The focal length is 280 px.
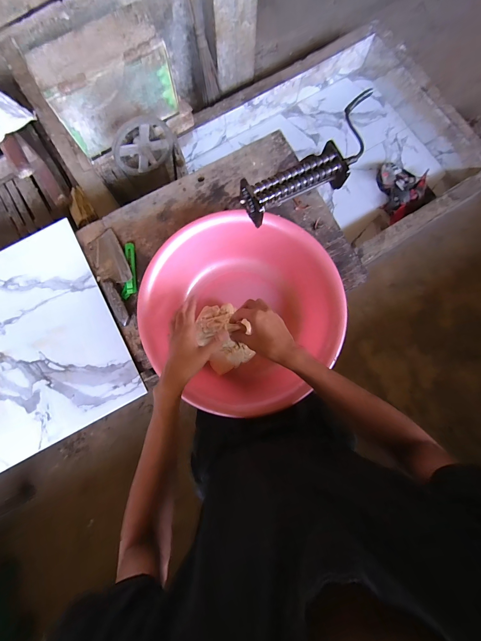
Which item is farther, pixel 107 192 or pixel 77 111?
pixel 107 192

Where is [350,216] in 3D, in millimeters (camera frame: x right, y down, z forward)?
(653, -618, 1668)

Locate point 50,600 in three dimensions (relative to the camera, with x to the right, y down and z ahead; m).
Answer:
(-0.845, 1.249, 1.257)

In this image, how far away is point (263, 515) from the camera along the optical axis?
266 mm

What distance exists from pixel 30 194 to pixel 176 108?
0.72 m

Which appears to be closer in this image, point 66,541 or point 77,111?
point 77,111

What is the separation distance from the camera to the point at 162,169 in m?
1.08

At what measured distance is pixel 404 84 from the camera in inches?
66.45

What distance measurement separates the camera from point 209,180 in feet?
2.46

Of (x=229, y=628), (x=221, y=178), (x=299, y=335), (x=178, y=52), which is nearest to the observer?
(x=229, y=628)

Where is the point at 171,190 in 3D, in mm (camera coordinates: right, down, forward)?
(-181, -344, 747)

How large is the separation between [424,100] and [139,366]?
2091 millimetres

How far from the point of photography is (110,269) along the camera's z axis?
700 millimetres

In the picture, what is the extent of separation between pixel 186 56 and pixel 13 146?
1.22 metres

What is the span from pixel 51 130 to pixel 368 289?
1650 mm

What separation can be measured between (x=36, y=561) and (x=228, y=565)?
68.23 inches

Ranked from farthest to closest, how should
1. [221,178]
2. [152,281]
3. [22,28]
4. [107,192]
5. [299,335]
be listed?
[22,28] → [107,192] → [221,178] → [299,335] → [152,281]

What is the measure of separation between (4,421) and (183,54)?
6.453 ft

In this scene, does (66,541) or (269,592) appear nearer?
(269,592)

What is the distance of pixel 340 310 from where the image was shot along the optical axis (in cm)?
57.6

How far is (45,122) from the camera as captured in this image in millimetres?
1057

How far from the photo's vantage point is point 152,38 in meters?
0.75

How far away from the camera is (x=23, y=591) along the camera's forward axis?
1.30 meters
